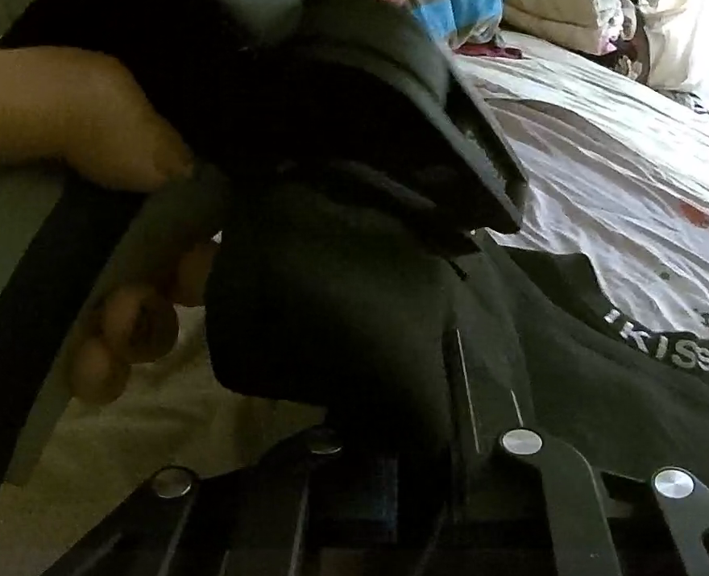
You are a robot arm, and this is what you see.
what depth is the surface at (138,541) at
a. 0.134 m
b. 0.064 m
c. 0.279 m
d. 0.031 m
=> b
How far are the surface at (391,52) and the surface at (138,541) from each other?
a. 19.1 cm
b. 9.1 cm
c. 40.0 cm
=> b
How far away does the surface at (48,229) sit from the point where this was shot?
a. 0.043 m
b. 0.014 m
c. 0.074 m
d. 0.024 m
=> c
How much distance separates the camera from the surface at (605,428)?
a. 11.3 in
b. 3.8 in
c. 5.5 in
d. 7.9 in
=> d
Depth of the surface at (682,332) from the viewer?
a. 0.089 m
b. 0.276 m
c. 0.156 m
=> b
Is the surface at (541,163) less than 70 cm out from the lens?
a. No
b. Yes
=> b
